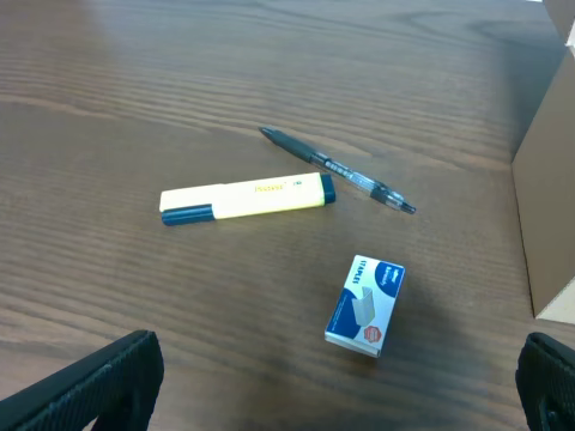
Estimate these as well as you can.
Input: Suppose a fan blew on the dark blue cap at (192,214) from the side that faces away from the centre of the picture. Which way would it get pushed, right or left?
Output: right
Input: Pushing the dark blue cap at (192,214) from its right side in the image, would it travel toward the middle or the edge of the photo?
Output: the edge
